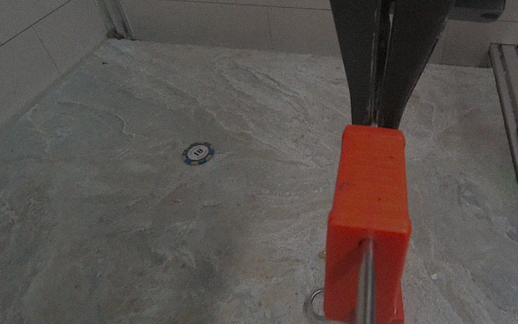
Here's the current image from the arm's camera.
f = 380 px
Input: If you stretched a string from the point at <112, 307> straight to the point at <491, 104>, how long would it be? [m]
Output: 0.534
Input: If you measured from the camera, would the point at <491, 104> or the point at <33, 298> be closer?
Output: point at <33, 298>
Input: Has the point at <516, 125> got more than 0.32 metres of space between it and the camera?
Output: Yes.
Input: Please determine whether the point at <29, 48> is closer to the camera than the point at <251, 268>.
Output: No.
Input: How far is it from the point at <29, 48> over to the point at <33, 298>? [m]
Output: 0.430
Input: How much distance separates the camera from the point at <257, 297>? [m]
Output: 0.378
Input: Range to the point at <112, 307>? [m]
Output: 0.404
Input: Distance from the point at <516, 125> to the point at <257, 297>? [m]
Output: 0.404
